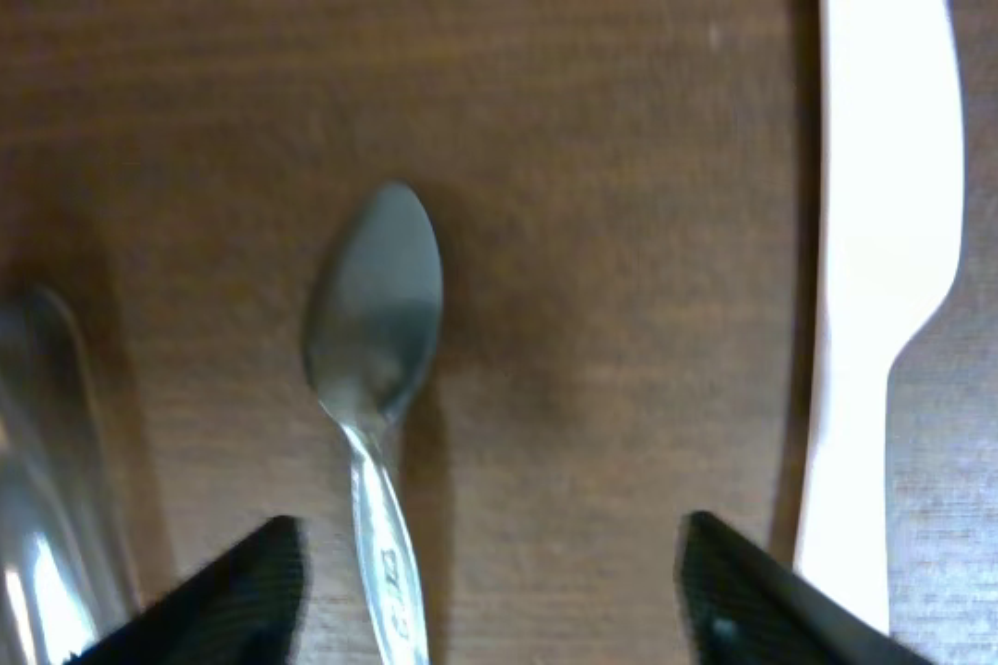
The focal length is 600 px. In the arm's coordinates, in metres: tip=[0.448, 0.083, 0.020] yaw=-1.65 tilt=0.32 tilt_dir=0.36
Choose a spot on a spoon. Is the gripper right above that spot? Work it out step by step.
Spoon: at (374, 313)
Spot straight below the gripper: (513, 476)
Gap right in the image ≈ -0.028 m
Gap up in the image ≈ 0.034 m
Image right, in the arm's axes = (cos(yaw), sin(yaw)) = (cos(-1.65), sin(-1.65)) = (-0.079, -0.997)
Image up, in the arm's axes = (-sin(yaw), cos(yaw)) = (0.997, -0.079)
Move = gap right × image right + gap up × image up = -0.028 × (-0.079, -0.997) + 0.034 × (0.997, -0.079) = (0.036, 0.025) m
New position = tip + move = (0.448, 0.083) + (0.036, 0.025) = (0.484, 0.108) m
Distance to move = √(0.036² + 0.025²) = 0.044 m
Lined up (within 0.02 m)? 0.044 ≥ 0.02, so no
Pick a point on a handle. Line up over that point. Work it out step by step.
Handle: at (381, 534)
Spot straight below the gripper: (513, 476)
Gap right in the image ≈ -0.028 m
Gap up in the image ≈ -0.014 m
Image right, in the arm's axes = (cos(yaw), sin(yaw)) = (cos(-1.65), sin(-1.65)) = (-0.079, -0.997)
Image up, in the arm's axes = (-sin(yaw), cos(yaw)) = (0.997, -0.079)
Move = gap right × image right + gap up × image up = -0.028 × (-0.079, -0.997) + (-0.014) × (0.997, -0.079) = (-0.012, 0.029) m
New position = tip + move = (0.448, 0.083) + (-0.012, 0.029) = (0.436, 0.112) m
Distance to move = √((-0.012)² + 0.029²) = 0.031 m
Already lined up (within 0.02 m)? 0.031 ≥ 0.02, so no
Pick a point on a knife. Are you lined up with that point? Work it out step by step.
Knife: at (891, 222)
Spot straight below the gripper: (513, 476)
Gap right in the image ≈ 0.066 m
Gap up in the image ≈ 0.052 m
Image right, in the arm's axes = (cos(yaw), sin(yaw)) = (cos(-1.65), sin(-1.65)) = (-0.079, -0.997)
Image up, in the arm's axes = (-sin(yaw), cos(yaw)) = (0.997, -0.079)
Move = gap right × image right + gap up × image up = 0.066 × (-0.079, -0.997) + 0.052 × (0.997, -0.079) = (0.047, -0.070) m
New position = tip + move = (0.448, 0.083) + (0.047, -0.070) = (0.495, 0.013) m
Distance to move = √(0.047² + (-0.070)²) = 0.084 m
Lined up (within 0.02 m)? 0.084 ≥ 0.02, so no
